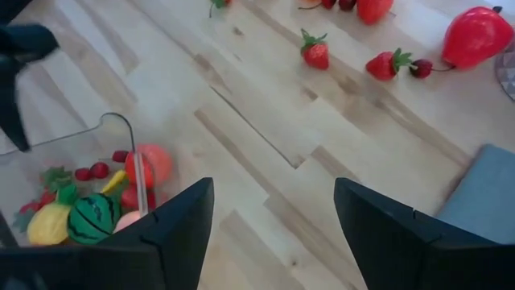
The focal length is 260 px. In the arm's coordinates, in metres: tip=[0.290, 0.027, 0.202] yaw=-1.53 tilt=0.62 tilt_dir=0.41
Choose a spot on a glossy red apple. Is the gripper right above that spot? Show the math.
Glossy red apple: pixel (479, 31)
Going straight down, the gripper lands at: (310, 196)
Error right in the image ≈ 0.179 m
Error up in the image ≈ 0.163 m
Image right, in the arm's axes = (cos(yaw), sin(yaw)) = (cos(-1.53), sin(-1.53)) = (0.041, -0.999)
Image up, in the arm's axes = (-sin(yaw), cos(yaw)) = (0.999, 0.041)
Move = error right × image right + error up × image up = 0.179 × (0.041, -0.999) + 0.163 × (0.999, 0.041) = (0.170, -0.172) m
New position = tip + move = (0.290, 0.027) + (0.170, -0.172) = (0.460, -0.145) m
Distance to move = √(0.170² + (-0.172)²) = 0.242 m
Lined up (within 0.02 m)? 0.242 ≥ 0.02, so no
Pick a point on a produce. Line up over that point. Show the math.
Produce: pixel (371, 15)
Going straight down, the gripper lands at: (310, 196)
Error right in the image ≈ 0.084 m
Error up in the image ≈ 0.218 m
Image right, in the arm's axes = (cos(yaw), sin(yaw)) = (cos(-1.53), sin(-1.53)) = (0.041, -0.999)
Image up, in the arm's axes = (-sin(yaw), cos(yaw)) = (0.999, 0.041)
Move = error right × image right + error up × image up = 0.084 × (0.041, -0.999) + 0.218 × (0.999, 0.041) = (0.221, -0.075) m
New position = tip + move = (0.290, 0.027) + (0.221, -0.075) = (0.511, -0.048) m
Distance to move = √(0.221² + (-0.075)²) = 0.233 m
Lined up already (within 0.02 m)? 0.233 ≥ 0.02, so no
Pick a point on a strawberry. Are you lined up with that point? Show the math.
Strawberry: pixel (315, 49)
Going straight down, the gripper lands at: (310, 196)
Error right in the image ≈ 0.015 m
Error up in the image ≈ 0.174 m
Image right, in the arm's axes = (cos(yaw), sin(yaw)) = (cos(-1.53), sin(-1.53)) = (0.041, -0.999)
Image up, in the arm's axes = (-sin(yaw), cos(yaw)) = (0.999, 0.041)
Move = error right × image right + error up × image up = 0.015 × (0.041, -0.999) + 0.174 × (0.999, 0.041) = (0.174, -0.008) m
New position = tip + move = (0.290, 0.027) + (0.174, -0.008) = (0.464, 0.019) m
Distance to move = √(0.174² + (-0.008)²) = 0.174 m
Lined up (within 0.02 m)? 0.174 ≥ 0.02, so no
